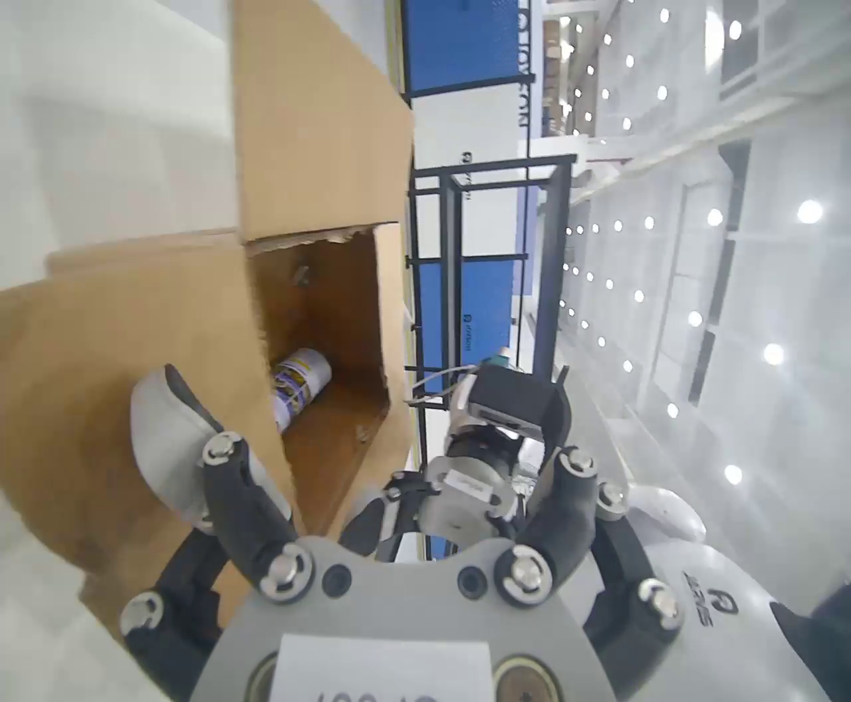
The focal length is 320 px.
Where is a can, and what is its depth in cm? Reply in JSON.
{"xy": [300, 384], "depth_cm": 37.5}
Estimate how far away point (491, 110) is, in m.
2.627
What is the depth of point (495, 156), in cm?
274.9
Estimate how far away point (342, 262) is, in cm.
45.1
